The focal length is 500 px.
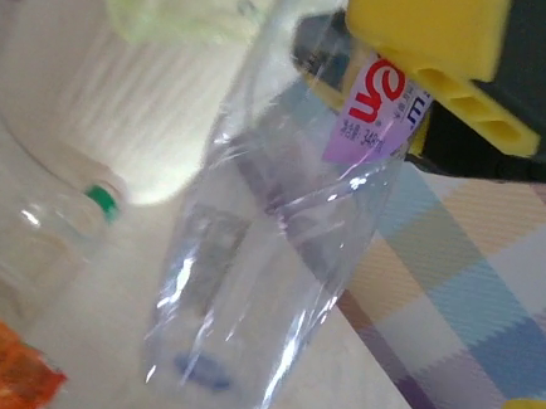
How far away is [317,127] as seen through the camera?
14.3 cm

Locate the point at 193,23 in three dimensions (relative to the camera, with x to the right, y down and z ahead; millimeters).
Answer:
(-51, -114, 317)

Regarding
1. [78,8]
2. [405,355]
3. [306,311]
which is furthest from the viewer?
[405,355]

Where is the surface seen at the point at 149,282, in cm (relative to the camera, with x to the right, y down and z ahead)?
(-11.2, 7.1, 43.8)

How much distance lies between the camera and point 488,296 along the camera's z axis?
2.008 feet

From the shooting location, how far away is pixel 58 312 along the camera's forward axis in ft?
1.178

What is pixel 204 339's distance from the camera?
5.86 inches

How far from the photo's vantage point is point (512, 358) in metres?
0.612

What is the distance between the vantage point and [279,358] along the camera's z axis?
15.0 centimetres

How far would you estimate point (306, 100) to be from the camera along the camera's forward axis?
145 millimetres

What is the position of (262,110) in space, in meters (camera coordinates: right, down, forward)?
(-0.003, -0.028, 0.150)

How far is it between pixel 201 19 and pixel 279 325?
23.2 cm

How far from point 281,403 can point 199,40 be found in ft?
1.075

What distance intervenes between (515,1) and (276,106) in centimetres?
6.4

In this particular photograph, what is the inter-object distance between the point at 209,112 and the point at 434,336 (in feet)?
1.452

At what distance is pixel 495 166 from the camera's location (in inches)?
7.04

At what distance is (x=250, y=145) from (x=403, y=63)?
4.7cm

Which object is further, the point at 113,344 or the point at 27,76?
the point at 27,76

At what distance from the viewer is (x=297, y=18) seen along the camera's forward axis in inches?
5.81

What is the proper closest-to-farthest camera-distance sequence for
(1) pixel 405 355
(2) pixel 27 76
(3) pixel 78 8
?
(3) pixel 78 8 → (2) pixel 27 76 → (1) pixel 405 355

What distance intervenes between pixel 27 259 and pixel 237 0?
240mm

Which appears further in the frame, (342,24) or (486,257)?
(486,257)

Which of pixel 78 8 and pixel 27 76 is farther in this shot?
pixel 27 76
